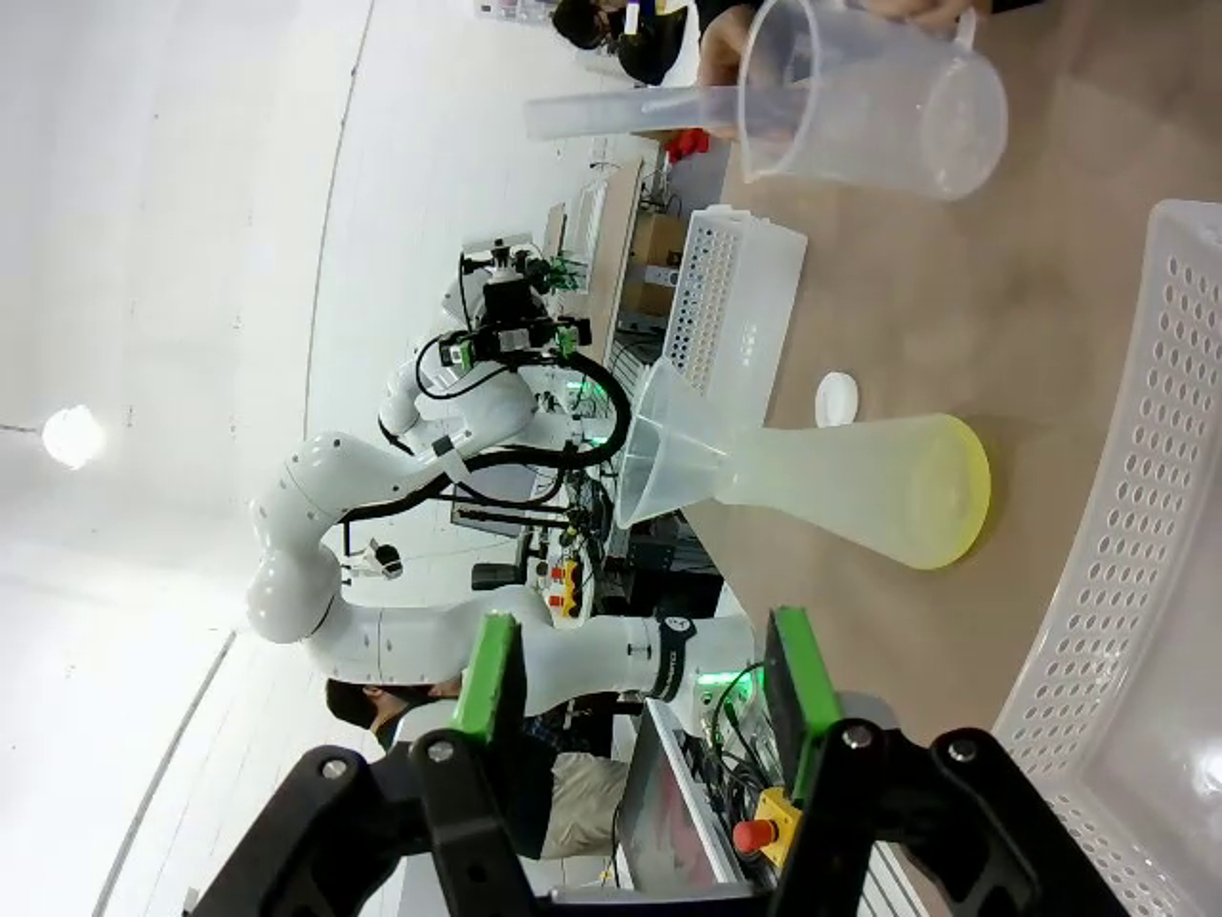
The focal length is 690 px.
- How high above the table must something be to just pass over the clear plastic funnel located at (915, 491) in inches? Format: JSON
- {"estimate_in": 8.2}
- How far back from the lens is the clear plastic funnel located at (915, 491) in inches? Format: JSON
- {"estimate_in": 15.3}
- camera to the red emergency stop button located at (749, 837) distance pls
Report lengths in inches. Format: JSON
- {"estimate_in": 27.8}
